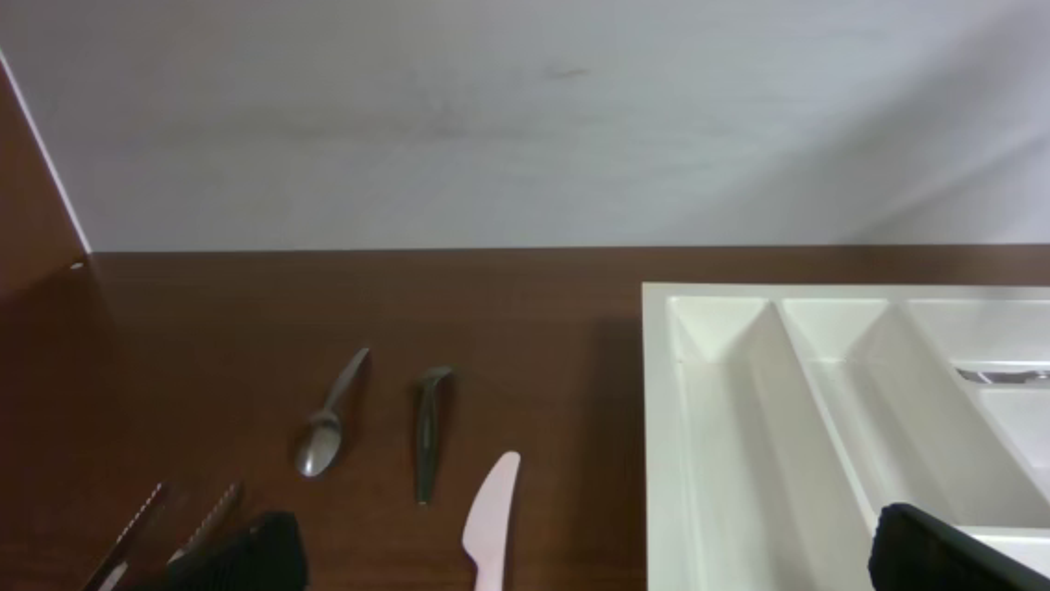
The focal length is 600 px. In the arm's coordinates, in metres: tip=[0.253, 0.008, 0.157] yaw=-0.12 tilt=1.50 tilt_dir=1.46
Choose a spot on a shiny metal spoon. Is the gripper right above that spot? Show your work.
Shiny metal spoon: at (321, 447)
Spot straight below the gripper: below the picture
Offset right in the picture ≈ -0.163 m
Offset up in the picture ≈ 0.205 m
Picture right, in the arm's axes = (cos(yaw), sin(yaw)) = (cos(-0.12), sin(-0.12)) = (0.993, -0.120)
Picture up, in the arm's axes = (-sin(yaw), cos(yaw)) = (0.120, 0.993)
Move = offset right · picture right + offset up · picture up = -0.163 · (0.993, -0.120) + 0.205 · (0.120, 0.993) = (-0.137, 0.223) m
Target = tip + move = (0.253, 0.008) + (-0.137, 0.223) = (0.116, 0.231) m
Length of the move = √((-0.137)² + 0.223²) = 0.262 m
Lined up (within 0.02 m)? 0.262 ≥ 0.02, so no
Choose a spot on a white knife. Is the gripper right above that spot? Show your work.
White knife: at (486, 532)
Spot straight below the gripper: below the picture
Offset right in the picture ≈ -0.056 m
Offset up in the picture ≈ 0.146 m
Picture right, in the arm's axes = (cos(yaw), sin(yaw)) = (cos(-0.12), sin(-0.12)) = (0.993, -0.120)
Picture up, in the arm's axes = (-sin(yaw), cos(yaw)) = (0.120, 0.993)
Move = offset right · picture right + offset up · picture up = -0.056 · (0.993, -0.120) + 0.146 · (0.120, 0.993) = (-0.038, 0.152) m
Target = tip + move = (0.253, 0.008) + (-0.038, 0.152) = (0.215, 0.160) m
Length of the move = √((-0.038)² + 0.152²) = 0.157 m
Lined up (within 0.02 m)? 0.157 ≥ 0.02, so no
